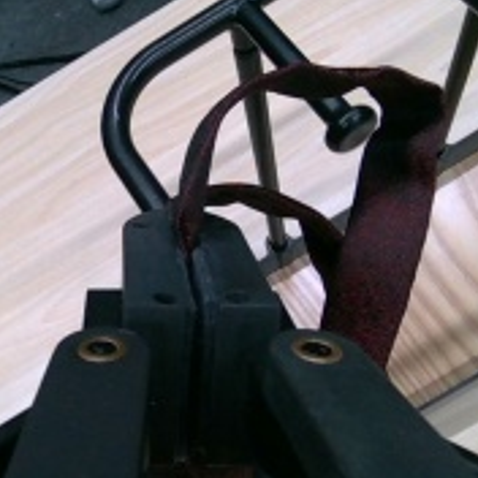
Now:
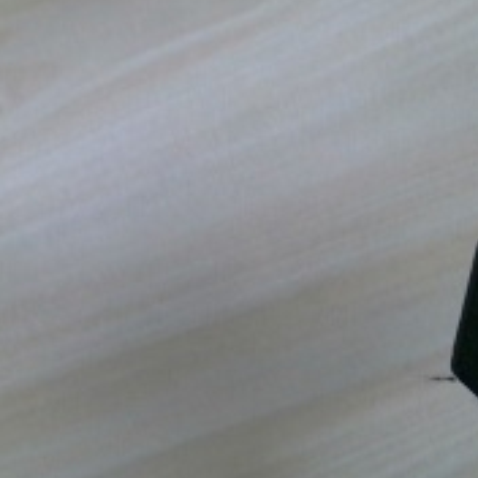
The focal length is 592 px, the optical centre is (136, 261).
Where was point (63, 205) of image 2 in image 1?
out of view
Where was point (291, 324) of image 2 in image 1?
out of view
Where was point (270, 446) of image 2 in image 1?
out of view
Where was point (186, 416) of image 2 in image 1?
out of view
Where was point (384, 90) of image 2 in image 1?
out of view
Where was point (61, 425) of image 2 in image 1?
out of view
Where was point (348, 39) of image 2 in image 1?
out of view
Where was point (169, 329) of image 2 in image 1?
out of view
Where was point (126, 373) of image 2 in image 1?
out of view
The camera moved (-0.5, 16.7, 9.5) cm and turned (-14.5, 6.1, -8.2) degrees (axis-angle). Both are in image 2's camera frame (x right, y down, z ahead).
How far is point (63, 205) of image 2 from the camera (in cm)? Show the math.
Match in image 1: out of view, so can't triangulate
Depth by eye ≈ 19.0 cm
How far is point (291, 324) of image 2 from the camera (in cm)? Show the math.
Match in image 1: out of view, so can't triangulate
Depth by eye ≈ 17.1 cm
